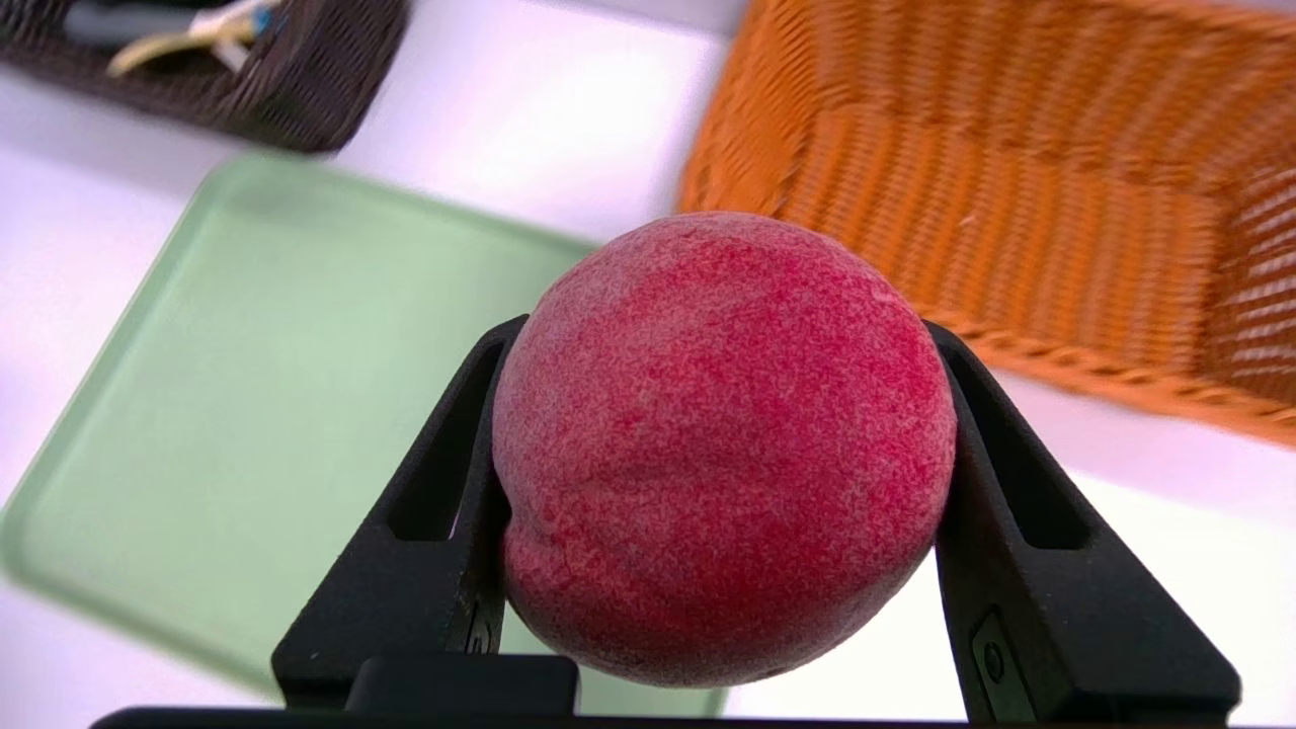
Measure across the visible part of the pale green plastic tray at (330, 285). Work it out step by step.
Real size ≈ 27.2 cm
Opposite edges: (140, 635), (409, 194)
Apparent size = √((409 − 140)² + (635 − 194)²) = 517 px
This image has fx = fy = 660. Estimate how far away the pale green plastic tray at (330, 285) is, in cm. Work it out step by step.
Distance = focal length × real size ÷ apparent size = 660 × 27.2 ÷ 517 = 34.7 cm
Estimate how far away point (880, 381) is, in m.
0.080
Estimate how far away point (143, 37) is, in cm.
40.9
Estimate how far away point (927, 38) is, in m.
0.339
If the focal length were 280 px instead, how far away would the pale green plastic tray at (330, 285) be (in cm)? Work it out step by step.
Distance = focal length × real size ÷ apparent size = 280 × 27.2 ÷ 517 = 14.7 cm
